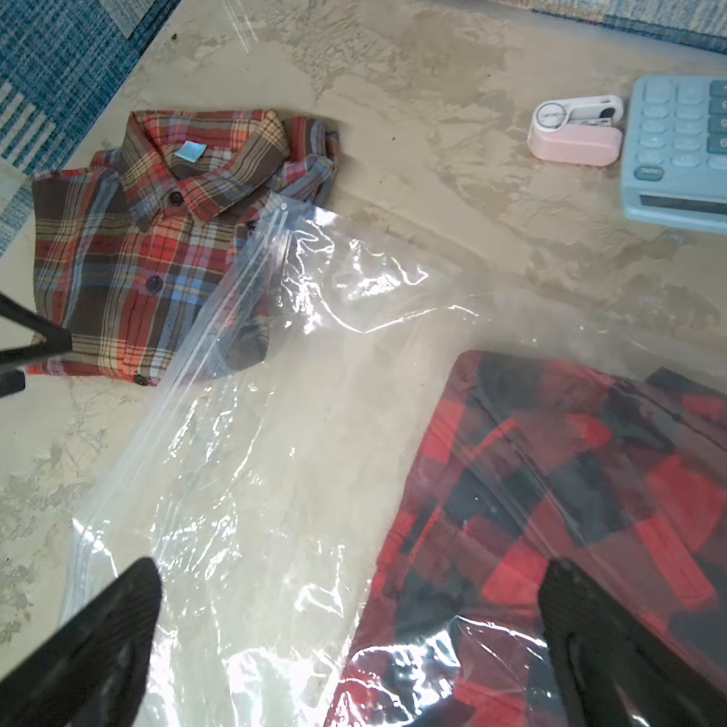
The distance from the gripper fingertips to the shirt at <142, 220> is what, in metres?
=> 0.372
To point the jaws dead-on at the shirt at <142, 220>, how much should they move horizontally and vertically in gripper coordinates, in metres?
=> left by 0.192, up by 0.028
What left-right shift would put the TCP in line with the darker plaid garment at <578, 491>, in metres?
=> right by 0.137
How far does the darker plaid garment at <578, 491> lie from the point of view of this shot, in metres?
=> 0.249
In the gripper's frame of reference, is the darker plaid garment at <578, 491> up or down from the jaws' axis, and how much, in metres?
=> down by 0.090
